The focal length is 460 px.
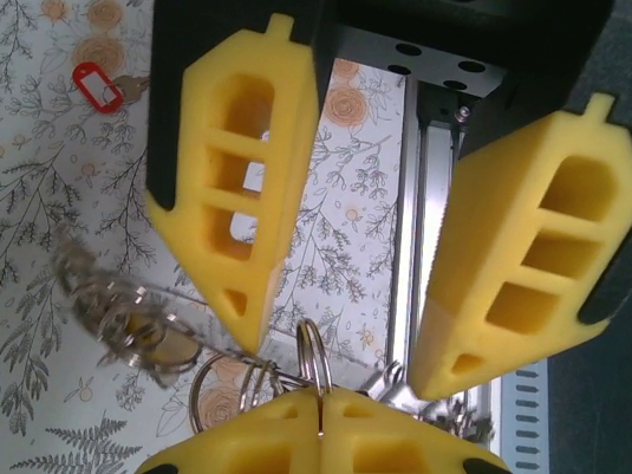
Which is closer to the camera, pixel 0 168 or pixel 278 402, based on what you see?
pixel 278 402

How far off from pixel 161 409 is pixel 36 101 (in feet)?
0.817

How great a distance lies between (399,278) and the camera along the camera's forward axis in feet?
1.180

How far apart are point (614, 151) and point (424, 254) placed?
0.301 m

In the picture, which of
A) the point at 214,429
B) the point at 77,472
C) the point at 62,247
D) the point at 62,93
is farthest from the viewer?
the point at 62,93

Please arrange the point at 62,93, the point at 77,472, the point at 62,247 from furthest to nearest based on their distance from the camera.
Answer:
the point at 62,93 → the point at 62,247 → the point at 77,472

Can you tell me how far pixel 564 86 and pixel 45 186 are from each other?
351 mm

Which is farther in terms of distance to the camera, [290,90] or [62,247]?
[62,247]

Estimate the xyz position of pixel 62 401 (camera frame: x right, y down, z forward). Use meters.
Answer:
(-0.167, 0.108, 0.297)

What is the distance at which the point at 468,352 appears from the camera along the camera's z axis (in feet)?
0.288

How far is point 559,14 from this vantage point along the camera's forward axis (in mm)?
81

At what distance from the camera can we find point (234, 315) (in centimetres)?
9.2

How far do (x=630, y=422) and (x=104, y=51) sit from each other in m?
0.513

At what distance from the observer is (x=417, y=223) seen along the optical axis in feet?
1.228

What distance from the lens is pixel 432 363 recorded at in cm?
9.2

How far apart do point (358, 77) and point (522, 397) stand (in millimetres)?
293

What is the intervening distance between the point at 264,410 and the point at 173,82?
58 millimetres

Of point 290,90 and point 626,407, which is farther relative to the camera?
point 626,407

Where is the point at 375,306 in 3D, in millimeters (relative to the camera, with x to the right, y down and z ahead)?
(45, 53, 351)

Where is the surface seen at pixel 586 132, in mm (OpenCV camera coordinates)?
(42, -16, 71)

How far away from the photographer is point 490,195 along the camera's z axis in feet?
0.291

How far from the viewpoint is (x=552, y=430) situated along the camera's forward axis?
0.349 metres

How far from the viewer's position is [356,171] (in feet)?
1.237
